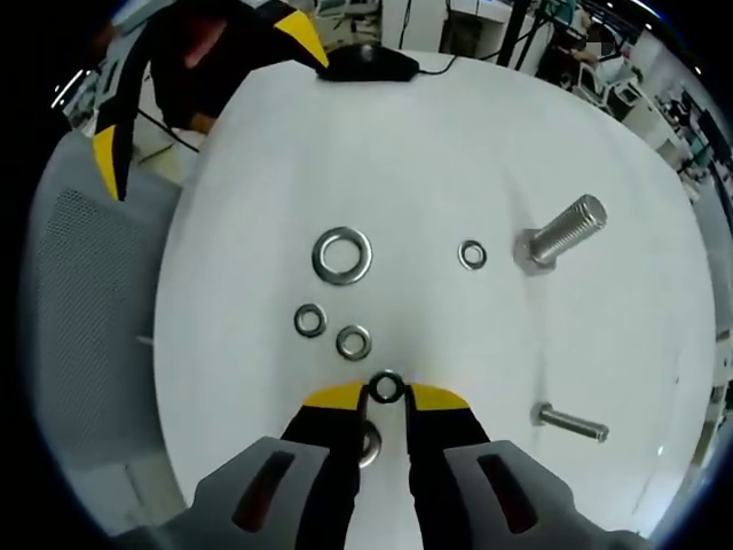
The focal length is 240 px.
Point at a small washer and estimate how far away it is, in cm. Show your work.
Location: (309, 308)
Endpoints: (310, 304), (310, 337)
Span in the image = 337 − 304 = 33 px
Physical span ≈ 1.9 cm
Depth = focal length × physical span ÷ span in the image = 240 × 1.9 ÷ 33 = 13.8 cm
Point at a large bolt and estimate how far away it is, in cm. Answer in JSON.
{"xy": [538, 246], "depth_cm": 12.1}
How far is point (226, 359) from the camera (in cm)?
12.7
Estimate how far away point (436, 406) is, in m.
0.085
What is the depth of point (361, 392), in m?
0.098
